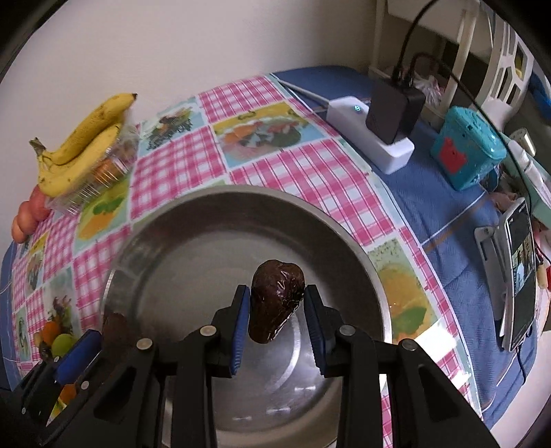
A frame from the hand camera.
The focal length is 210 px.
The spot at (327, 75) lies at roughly 310 mm from the camera.
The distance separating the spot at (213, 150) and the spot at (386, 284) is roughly 227 mm.
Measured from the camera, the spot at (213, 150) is 226 mm away.
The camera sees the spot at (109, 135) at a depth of 199 mm.
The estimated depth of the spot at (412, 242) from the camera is 167 mm.
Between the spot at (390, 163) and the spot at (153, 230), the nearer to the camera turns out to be the spot at (153, 230).
